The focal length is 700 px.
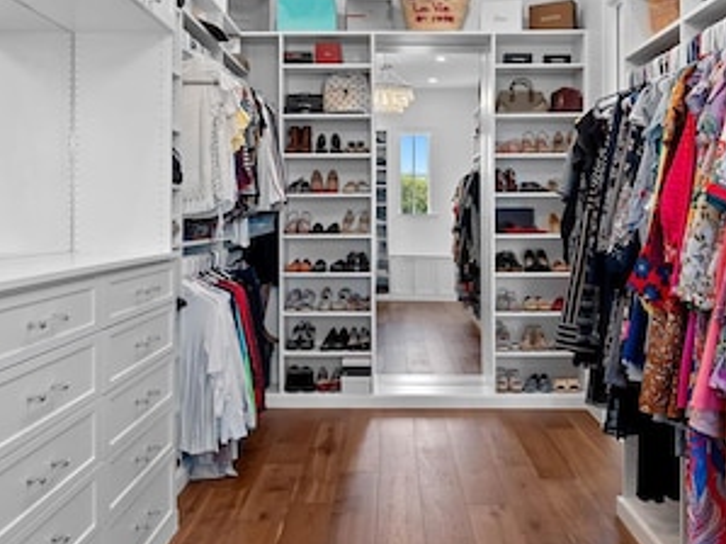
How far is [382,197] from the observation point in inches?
191

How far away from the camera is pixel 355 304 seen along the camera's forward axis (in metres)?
4.64

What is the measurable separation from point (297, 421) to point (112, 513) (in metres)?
2.06

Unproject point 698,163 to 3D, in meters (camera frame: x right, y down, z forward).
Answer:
(0.85, -0.28, 1.72)

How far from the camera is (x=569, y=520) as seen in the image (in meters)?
2.83

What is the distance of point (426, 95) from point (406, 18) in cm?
113

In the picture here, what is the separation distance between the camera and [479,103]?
15.8 feet

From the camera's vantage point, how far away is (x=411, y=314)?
16.9ft

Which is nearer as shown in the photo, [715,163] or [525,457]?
[715,163]

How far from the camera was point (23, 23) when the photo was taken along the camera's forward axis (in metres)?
2.40

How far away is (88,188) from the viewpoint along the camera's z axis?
102 inches

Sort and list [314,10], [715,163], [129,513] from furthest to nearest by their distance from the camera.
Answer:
1. [314,10]
2. [129,513]
3. [715,163]

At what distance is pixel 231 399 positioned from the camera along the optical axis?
3.21 metres

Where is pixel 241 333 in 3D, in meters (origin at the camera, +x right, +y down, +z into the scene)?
(-0.58, 0.28, 3.40)

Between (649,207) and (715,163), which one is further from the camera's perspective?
(649,207)

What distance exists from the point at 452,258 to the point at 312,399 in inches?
63.9

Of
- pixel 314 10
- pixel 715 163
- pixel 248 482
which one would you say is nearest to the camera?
pixel 715 163

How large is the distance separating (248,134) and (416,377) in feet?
6.60

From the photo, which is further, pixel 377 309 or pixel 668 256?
pixel 377 309

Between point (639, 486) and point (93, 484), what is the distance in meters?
1.85

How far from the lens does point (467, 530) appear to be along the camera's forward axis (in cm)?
274

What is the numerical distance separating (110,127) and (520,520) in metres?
2.18

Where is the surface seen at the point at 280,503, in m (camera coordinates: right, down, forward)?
(-0.34, 0.94, 3.02)
